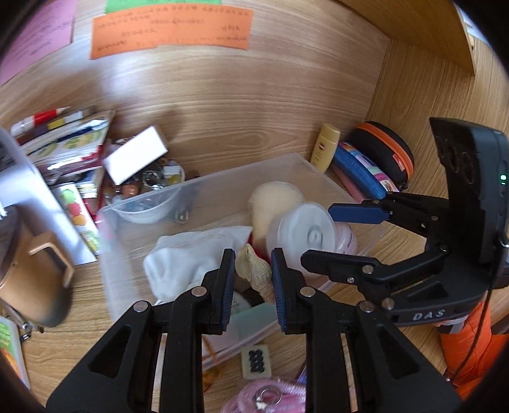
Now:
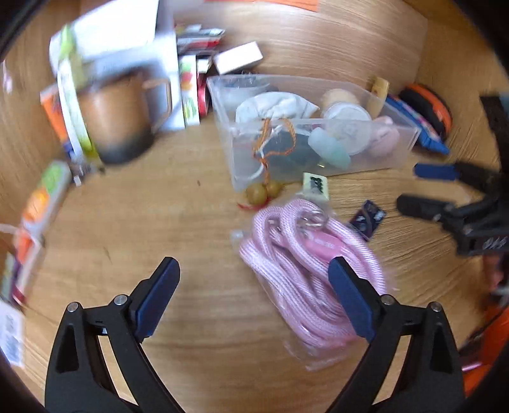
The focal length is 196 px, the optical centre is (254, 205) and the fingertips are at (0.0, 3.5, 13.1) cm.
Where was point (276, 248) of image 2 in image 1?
out of view
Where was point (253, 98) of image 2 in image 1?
[161, 254]
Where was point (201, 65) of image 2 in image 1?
[87, 190]
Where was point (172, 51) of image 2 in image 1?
[42, 188]
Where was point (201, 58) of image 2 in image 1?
[84, 177]
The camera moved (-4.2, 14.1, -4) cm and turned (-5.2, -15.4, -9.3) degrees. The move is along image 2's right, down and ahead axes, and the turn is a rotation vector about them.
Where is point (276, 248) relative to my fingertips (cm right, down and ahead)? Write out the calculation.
In image 1: out of view, so can't triangulate
Depth ≈ 12.8 cm
Right of the camera = (x − centre x) × depth ÷ focal length = (276 − 254) × 12.8 ÷ 196 = 1.4 cm
Down from the camera = (y − centre y) × depth ÷ focal length = (248 − 205) × 12.8 ÷ 196 = 2.8 cm
From the fingertips = (right, down, depth) − fingertips = (1.4, 2.8, 12.8) − (0.0, 3.5, 13.1) = (1.4, -0.7, -0.3) cm
Between the fingers? yes
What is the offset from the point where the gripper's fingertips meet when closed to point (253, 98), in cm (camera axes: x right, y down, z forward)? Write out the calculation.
In image 1: (161, 254)
Lens distortion: too large to triangulate
Depth ≈ 20.0 cm
Right of the camera ≈ -0.1 cm
Down from the camera ≈ -12.3 cm
From the fingertips = (right, down, depth) − fingertips = (-0.1, -12.3, 20.0) − (0.0, 3.5, 13.1) = (-0.1, -15.8, 6.9) cm
Between the fingers? no
